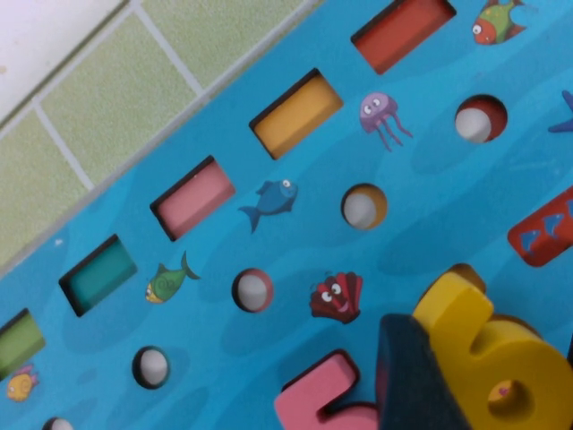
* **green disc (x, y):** no green disc in view
